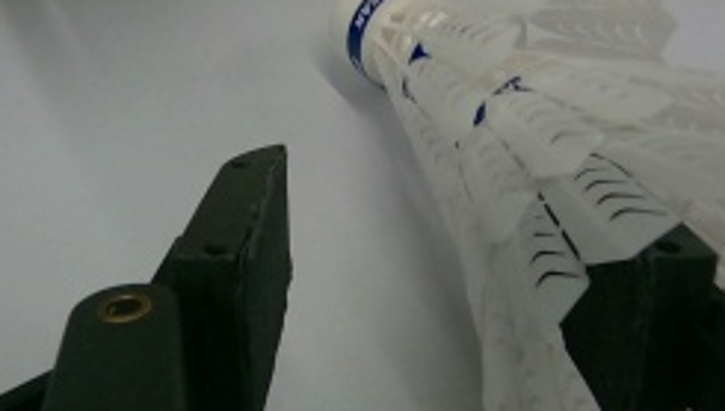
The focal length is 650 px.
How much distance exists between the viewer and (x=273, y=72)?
0.580ft

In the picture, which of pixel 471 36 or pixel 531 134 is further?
pixel 471 36

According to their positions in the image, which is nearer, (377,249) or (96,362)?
(96,362)

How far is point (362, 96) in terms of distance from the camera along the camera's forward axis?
0.170 meters

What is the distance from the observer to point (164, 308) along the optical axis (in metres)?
0.068

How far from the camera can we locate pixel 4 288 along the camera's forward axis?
14.2 cm

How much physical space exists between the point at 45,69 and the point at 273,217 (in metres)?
0.128

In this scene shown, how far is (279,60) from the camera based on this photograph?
0.588 ft

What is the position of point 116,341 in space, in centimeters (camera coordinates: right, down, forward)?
(-2.4, 1.3, 6.4)

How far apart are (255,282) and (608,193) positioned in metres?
0.046

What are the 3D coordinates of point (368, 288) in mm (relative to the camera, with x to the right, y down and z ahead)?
(1, 17, 139)

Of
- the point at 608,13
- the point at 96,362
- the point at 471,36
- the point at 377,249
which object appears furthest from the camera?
the point at 608,13

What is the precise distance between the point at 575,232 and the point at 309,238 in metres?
0.076

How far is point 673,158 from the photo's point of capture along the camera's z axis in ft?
0.415

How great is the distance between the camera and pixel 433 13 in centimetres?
13.6

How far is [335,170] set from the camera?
6.18 inches

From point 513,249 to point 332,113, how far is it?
3.43 inches

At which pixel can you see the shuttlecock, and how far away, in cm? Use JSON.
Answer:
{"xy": [560, 143], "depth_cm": 9.1}
